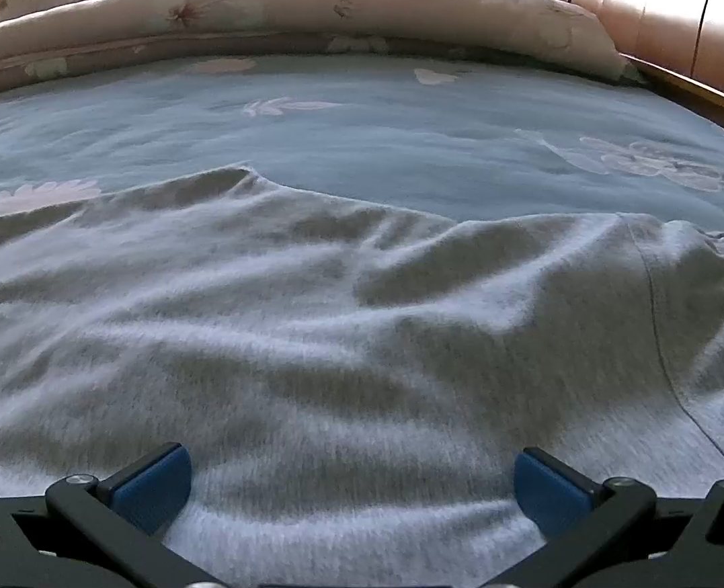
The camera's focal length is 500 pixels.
(1) What's the camera's distance to the spot at 170,68, in cm? Round it. Answer in a sentence.
Solution: The distance from the camera to the spot at 170,68 is 80 centimetres.
(2) Would you say the spot at 407,294 lies more than 30 centimetres from where the camera is? Return a boolean.
Solution: False
(3) Which is further into the scene, the spot at 86,85 or the spot at 263,126? Answer in a sentence.
Solution: Of the spot at 86,85 and the spot at 263,126, the one with the larger depth is the spot at 86,85.
(4) So how far away from us is the spot at 17,262 in this picture, in cm? Round it. Answer in a sentence.
Solution: Judging by eye, the spot at 17,262 is 24 centimetres from the camera.
(5) Can you tell me which is farther away, the spot at 460,340 or the spot at 164,76? Answer in a sentence.
Solution: Of the pair the spot at 460,340 and the spot at 164,76, the one farther out is the spot at 164,76.
